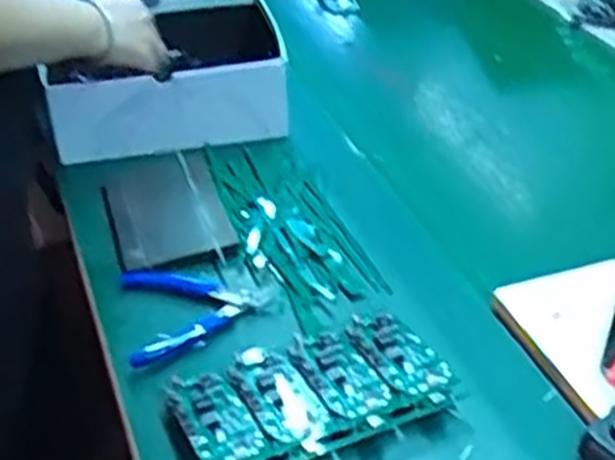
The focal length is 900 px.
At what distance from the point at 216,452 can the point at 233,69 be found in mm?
436

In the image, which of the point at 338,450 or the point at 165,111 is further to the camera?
the point at 165,111

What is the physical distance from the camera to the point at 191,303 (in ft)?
2.402

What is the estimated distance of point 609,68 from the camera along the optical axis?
1.198 m

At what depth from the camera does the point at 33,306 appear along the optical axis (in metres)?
1.143

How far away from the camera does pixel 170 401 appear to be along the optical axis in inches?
25.21

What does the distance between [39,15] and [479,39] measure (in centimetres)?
102.2

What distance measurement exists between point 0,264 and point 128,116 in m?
0.334

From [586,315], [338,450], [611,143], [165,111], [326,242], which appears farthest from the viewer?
[611,143]

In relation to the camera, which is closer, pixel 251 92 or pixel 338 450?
pixel 338 450

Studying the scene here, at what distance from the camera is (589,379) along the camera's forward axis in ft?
2.197

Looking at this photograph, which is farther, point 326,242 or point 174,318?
point 326,242

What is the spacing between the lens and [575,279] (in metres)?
0.750

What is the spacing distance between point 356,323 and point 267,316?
8.1 cm

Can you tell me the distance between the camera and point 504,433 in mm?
631

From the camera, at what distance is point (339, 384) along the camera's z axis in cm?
64.2

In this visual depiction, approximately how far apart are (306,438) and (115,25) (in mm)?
432

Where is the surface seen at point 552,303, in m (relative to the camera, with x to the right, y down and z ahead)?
(0.195, 0.059, 0.726)

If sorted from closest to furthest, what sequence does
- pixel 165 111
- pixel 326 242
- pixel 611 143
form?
pixel 326 242 < pixel 165 111 < pixel 611 143

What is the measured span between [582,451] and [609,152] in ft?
2.428

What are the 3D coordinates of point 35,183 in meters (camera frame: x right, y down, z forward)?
(-0.318, -0.054, 1.053)

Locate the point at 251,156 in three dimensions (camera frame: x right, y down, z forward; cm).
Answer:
(-5.8, -7.6, 93.4)

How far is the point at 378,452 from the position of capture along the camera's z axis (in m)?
0.631
